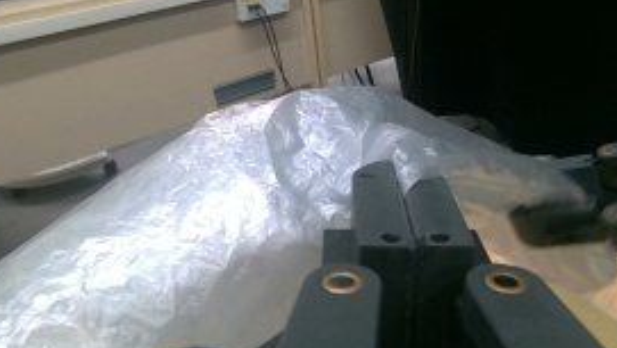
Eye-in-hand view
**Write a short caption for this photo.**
Robot gripper in front of crumpled plastic sheeting

**From the camera's point of view, which is nearer: the spot at (121, 155) or the spot at (292, 87)?**
The spot at (292, 87)

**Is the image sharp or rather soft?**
Rather soft and low resolution

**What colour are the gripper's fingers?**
Dark grey or black

**Distance of the spot @ (87, 62) from the lens? Roughly is fine. Don't use digits.**
One hundred thirty-three centimetres

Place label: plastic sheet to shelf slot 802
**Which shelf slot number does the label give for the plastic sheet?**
802

